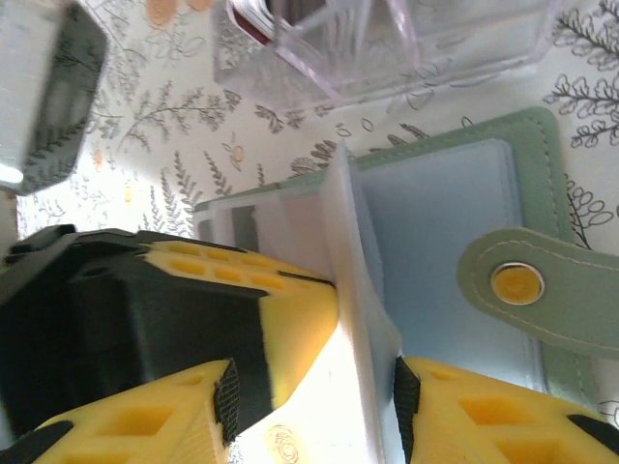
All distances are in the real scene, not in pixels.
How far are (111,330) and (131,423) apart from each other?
0.099 feet

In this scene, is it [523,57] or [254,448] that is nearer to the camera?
[523,57]

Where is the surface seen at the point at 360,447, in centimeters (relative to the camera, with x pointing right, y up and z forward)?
(1.9, -8.4, 14.6)

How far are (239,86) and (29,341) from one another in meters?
0.134

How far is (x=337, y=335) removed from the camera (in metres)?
0.149

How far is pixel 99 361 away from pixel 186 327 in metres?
0.023

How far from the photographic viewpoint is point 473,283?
0.112m

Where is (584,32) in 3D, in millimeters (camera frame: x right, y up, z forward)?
(65, 48, 90)

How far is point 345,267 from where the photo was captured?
12.2 centimetres

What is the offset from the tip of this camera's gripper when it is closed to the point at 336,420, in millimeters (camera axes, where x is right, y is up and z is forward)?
(8, -41, 60)

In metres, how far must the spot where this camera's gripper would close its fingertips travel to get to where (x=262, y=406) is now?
0.024

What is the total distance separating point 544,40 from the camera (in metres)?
0.095

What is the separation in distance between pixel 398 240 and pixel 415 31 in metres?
0.066

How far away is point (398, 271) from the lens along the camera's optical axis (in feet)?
0.422

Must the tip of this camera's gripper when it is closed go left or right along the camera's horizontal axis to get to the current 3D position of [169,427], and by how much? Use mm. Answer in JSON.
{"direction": "left", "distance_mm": 24}

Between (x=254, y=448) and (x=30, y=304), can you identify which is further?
(x=254, y=448)

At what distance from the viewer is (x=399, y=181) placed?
0.125 metres

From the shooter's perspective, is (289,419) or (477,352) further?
(289,419)

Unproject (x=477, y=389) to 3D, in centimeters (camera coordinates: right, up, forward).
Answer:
(3.2, -3.0, 7.2)

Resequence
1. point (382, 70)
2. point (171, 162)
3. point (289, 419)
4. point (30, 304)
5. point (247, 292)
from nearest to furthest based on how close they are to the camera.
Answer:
point (30, 304) < point (247, 292) < point (382, 70) < point (289, 419) < point (171, 162)

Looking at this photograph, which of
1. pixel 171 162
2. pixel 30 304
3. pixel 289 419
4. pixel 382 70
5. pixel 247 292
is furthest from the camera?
pixel 171 162

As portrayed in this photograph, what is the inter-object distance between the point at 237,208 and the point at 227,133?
0.120ft

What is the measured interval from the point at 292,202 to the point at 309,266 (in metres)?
0.028

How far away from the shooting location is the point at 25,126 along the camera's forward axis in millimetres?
77

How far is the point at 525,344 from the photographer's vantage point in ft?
0.343

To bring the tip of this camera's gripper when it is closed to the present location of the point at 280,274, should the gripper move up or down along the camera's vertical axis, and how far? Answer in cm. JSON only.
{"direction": "up", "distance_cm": 2.1}

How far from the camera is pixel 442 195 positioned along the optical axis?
11.6cm
